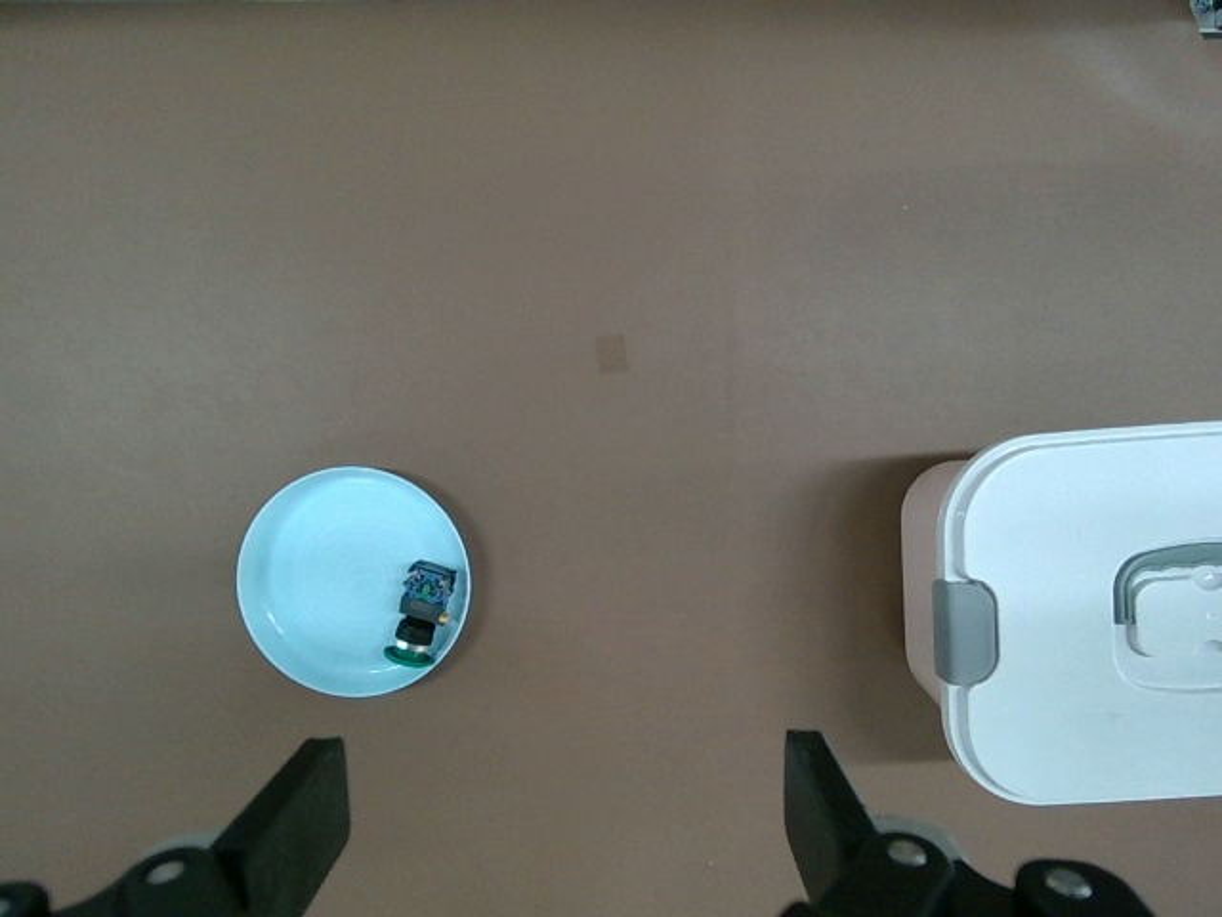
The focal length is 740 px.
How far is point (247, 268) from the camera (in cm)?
58.7
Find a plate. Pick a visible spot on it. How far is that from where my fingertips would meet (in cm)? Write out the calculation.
Where the fingertips would meet: pixel (570, 747), depth: about 16.4 cm
Plate: pixel (333, 543), depth: about 59.8 cm
Forward = object depth - fingertip depth = 59.8 - 16.4 = 43.4 cm
Right of the fingertips: about -22.0 cm
Down from the fingertips: about -0.1 cm
Straight-line distance = sqrt(forward^2 + right^2 + down^2) = sqrt(43.4^2 + (-22.0)^2 + (-0.1)^2) = 48.7 cm
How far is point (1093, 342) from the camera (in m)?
0.598
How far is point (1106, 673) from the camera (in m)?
0.457
